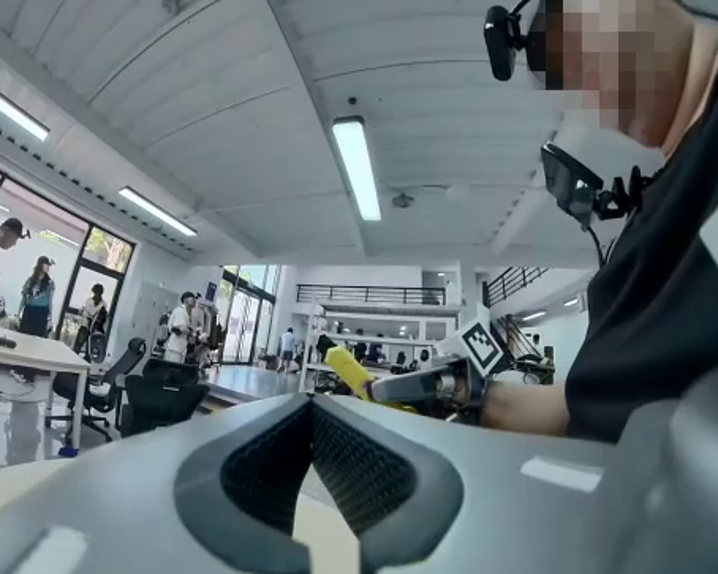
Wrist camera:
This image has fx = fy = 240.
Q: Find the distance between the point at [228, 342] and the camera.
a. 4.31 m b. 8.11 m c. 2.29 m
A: a.
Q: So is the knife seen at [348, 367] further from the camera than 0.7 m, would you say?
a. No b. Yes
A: a.
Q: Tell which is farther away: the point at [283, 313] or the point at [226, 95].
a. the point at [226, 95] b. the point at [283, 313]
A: b.
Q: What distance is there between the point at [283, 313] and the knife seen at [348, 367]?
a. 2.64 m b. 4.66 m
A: b.
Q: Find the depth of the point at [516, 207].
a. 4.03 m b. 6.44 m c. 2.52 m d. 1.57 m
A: c.
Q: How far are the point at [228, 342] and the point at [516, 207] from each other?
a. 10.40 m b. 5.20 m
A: b.
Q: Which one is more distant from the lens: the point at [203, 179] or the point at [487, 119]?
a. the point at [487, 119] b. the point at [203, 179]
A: b.
